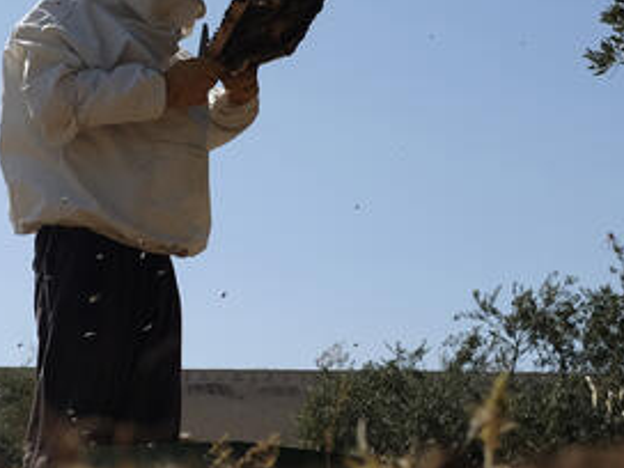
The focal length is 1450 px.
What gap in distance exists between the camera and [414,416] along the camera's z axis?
76.5 feet

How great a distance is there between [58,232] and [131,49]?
0.93 metres

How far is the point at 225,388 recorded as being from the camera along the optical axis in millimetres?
33062

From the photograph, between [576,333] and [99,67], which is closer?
[99,67]

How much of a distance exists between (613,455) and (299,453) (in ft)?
11.2

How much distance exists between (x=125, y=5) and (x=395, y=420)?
17281 millimetres

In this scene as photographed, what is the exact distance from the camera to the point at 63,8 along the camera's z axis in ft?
21.2

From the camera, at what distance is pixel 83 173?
6.20 metres

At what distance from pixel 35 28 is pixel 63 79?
365mm

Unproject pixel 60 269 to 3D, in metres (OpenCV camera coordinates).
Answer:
(-1.07, 0.15, 6.12)

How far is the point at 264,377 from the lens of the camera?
33.4 meters

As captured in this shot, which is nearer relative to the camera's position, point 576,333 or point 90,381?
point 90,381

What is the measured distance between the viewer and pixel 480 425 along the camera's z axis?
2.35 metres

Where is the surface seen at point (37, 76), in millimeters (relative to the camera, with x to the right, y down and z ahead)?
(-1160, -665, 6084)

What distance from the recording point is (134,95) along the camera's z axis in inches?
235

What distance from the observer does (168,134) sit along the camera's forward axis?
642cm

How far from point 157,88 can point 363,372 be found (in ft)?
60.9

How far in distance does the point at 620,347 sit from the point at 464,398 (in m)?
2.56

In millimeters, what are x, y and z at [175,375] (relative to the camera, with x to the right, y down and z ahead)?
(-606, 626, 6380)

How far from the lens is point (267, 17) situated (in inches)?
242
